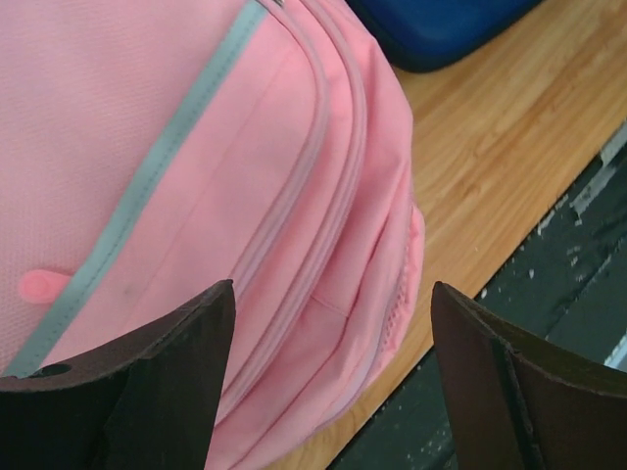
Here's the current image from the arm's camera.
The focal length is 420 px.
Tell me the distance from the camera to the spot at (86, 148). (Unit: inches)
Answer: 7.2
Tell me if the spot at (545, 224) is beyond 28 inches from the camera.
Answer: No
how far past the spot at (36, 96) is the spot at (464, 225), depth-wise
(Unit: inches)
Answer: 5.2
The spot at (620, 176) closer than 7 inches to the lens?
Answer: No
